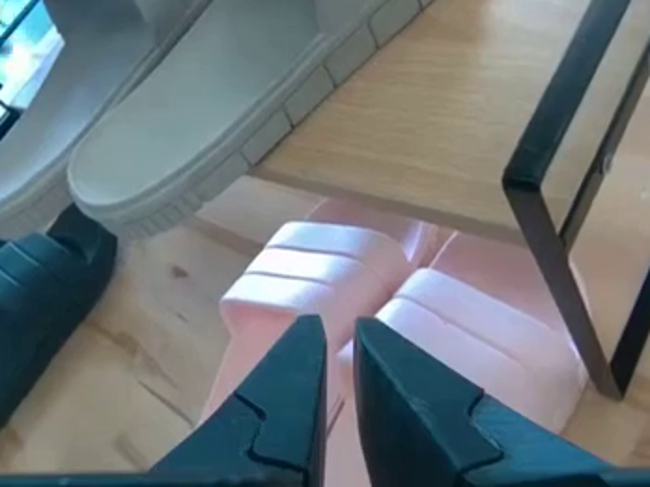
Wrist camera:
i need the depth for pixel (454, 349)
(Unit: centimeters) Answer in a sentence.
Relative to the camera, pixel (454, 349) sits at a depth of 28.2 centimeters.

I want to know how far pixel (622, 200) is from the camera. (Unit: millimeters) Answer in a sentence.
Seen from the camera, pixel (622, 200) lies at a depth of 341 millimeters.

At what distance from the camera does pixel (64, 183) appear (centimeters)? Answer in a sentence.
The estimated depth of pixel (64, 183) from the camera is 29.3 centimeters.

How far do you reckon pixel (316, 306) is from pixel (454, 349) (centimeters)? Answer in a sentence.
Measured in 3D, the distance from pixel (316, 306) to pixel (454, 349) is 7.5 centimeters.

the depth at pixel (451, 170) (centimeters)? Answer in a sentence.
Along the camera's viewing axis, pixel (451, 170) is 21.5 centimeters out.

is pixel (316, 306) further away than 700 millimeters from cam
No.

